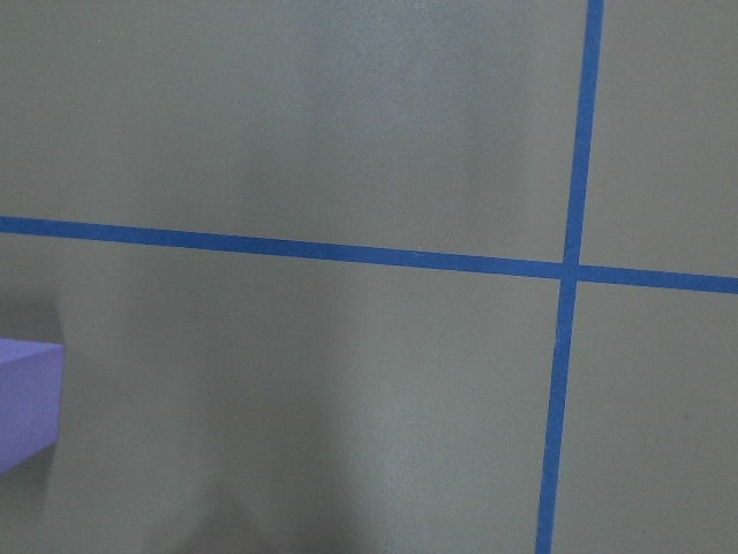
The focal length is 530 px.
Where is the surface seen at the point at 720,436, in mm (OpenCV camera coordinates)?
(220, 101, 332)

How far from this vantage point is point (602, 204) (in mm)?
329

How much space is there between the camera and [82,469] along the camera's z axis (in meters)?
0.332

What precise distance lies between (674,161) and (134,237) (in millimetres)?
337

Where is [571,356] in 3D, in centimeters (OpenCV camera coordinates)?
(12.6, 5.0, 33.1)

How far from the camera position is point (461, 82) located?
327 mm

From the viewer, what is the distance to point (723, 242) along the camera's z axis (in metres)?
0.329

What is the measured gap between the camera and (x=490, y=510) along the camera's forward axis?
0.333 m

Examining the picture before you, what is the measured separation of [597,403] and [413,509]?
0.133m

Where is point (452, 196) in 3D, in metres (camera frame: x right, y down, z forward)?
(0.052, -0.048, 0.329)

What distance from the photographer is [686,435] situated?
0.332m

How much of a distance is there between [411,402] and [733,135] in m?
0.259

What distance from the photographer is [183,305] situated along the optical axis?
0.330 metres

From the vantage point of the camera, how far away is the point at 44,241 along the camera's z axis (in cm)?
32.9

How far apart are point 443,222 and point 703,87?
0.181 metres

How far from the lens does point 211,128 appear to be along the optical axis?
328 mm

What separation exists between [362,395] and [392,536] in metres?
0.091

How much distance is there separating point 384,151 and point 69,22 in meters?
0.210
